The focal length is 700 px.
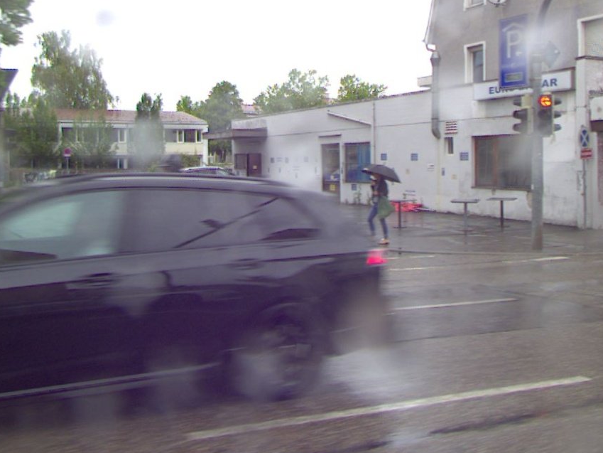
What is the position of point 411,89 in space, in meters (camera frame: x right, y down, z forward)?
(3.88, -4.68, 24.67)

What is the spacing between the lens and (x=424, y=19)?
2793cm

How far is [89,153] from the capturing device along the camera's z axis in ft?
252

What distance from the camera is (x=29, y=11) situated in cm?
1207

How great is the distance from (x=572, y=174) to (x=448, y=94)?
18.8 ft

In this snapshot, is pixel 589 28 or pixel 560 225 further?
pixel 589 28

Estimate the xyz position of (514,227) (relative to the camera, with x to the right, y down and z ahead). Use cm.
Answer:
(536, -2, 1797)

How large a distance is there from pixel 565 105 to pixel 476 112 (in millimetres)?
3474

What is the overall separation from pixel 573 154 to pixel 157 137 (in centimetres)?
6506

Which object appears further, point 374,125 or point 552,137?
point 374,125

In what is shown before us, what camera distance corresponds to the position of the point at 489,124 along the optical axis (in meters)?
21.4

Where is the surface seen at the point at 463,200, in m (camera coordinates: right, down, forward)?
(5.17, -0.86, 22.67)

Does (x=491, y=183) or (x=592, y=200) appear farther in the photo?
(x=491, y=183)

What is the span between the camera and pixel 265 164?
118 ft

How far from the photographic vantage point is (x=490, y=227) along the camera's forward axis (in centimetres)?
1788

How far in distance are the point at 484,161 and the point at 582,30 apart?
5.37m

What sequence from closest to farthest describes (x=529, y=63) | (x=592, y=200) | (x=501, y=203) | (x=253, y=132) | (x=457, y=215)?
(x=529, y=63)
(x=592, y=200)
(x=501, y=203)
(x=457, y=215)
(x=253, y=132)

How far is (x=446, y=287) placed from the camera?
75.7 feet

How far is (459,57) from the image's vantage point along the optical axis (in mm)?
26695

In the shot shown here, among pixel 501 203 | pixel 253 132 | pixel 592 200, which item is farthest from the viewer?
pixel 253 132

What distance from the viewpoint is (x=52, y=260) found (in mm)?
4027

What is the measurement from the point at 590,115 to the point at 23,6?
13.9m

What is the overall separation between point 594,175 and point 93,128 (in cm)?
6464
